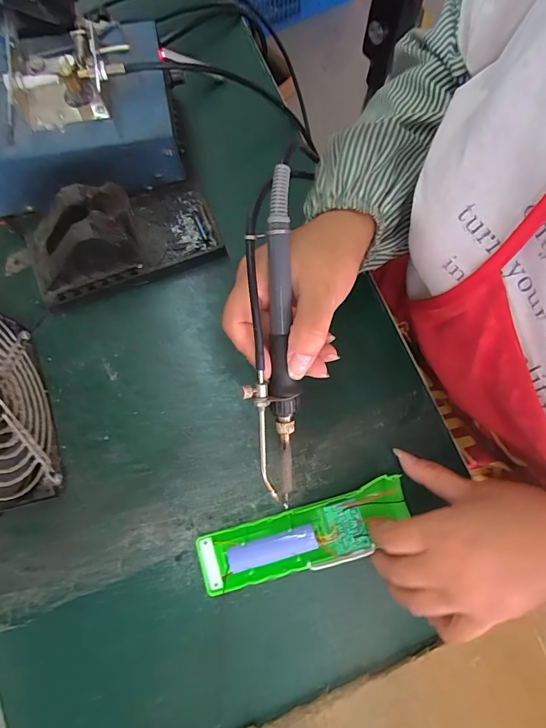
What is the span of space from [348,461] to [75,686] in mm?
260

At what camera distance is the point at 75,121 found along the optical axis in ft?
1.028

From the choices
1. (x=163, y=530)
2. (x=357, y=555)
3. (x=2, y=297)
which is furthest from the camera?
(x=2, y=297)

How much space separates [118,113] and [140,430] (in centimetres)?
25.3

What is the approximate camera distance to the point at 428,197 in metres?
0.249

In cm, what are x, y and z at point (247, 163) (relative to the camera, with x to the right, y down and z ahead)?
(-2.9, -22.5, 45.2)

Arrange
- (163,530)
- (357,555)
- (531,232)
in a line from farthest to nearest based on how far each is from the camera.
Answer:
(163,530) > (357,555) > (531,232)

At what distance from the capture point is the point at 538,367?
0.225 meters

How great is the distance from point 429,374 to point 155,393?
25.8cm

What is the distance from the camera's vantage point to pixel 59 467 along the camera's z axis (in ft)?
1.062

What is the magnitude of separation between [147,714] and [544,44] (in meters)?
0.468

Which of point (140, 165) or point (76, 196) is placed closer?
point (76, 196)

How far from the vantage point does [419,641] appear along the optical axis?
0.992ft

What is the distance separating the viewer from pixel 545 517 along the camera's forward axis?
23.7 centimetres

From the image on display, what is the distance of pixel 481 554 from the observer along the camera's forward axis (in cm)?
23.7

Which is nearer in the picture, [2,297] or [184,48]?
[2,297]

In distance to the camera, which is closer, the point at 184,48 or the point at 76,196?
the point at 76,196

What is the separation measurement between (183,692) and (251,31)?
0.629m

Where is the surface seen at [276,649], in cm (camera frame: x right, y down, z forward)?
(0.3, 21.5, 30.5)

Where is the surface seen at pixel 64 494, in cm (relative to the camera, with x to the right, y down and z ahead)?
(-16.7, 10.5, 32.3)

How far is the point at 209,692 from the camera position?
0.975 feet

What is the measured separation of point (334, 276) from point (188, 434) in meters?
0.179

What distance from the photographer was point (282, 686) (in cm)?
30.0
